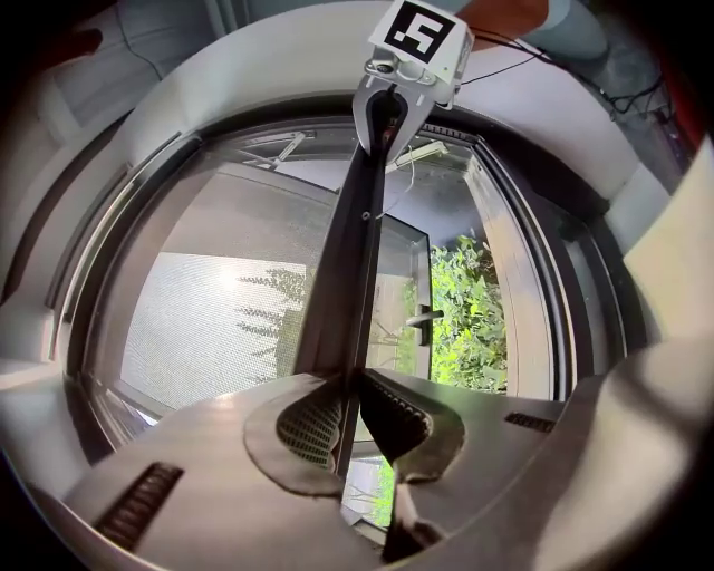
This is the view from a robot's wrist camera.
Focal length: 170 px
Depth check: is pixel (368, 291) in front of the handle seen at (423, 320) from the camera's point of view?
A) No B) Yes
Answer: B) Yes
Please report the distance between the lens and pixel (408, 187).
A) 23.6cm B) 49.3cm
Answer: B) 49.3cm
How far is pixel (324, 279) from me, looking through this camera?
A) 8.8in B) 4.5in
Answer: B) 4.5in
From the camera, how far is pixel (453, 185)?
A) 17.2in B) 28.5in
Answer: A) 17.2in
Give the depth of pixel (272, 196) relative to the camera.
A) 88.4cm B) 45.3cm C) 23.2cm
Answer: B) 45.3cm
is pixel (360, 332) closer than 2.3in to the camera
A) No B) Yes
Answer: A) No
